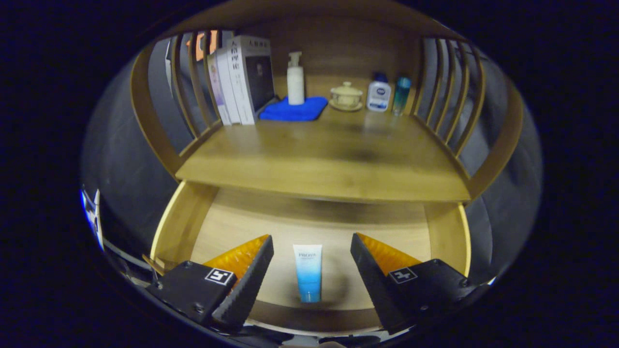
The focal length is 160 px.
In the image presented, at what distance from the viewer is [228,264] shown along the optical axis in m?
0.08

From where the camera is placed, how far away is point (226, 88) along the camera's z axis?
24.0 centimetres

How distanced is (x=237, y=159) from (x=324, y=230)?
0.654 ft

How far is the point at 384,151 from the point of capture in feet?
0.78

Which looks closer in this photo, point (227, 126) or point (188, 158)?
point (188, 158)

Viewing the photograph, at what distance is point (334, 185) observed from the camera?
185mm

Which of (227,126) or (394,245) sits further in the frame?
(227,126)

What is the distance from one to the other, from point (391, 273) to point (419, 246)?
219 millimetres

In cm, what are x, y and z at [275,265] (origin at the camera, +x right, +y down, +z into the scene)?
(-6.3, 16.8, 21.0)

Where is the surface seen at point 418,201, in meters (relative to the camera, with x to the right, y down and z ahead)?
(0.137, 0.038, 0.168)

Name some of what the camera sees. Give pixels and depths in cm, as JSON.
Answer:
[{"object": "blue cloth", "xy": [292, 110], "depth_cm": 32.7}, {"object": "open wooden drawer", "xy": [309, 227], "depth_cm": 25.9}, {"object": "saucer", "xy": [347, 108], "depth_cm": 35.0}, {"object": "white pump bottle", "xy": [295, 79], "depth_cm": 31.9}, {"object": "slim teal bottle", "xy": [401, 94], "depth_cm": 31.8}, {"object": "blue cap", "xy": [381, 77], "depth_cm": 28.9}]

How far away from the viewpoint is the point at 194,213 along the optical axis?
0.24m

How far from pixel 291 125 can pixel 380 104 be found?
258 mm

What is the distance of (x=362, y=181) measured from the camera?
189 millimetres

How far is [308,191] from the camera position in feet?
0.59

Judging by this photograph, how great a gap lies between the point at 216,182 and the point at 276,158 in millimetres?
98

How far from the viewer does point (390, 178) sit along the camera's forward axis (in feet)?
0.63

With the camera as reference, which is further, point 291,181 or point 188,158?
point 188,158
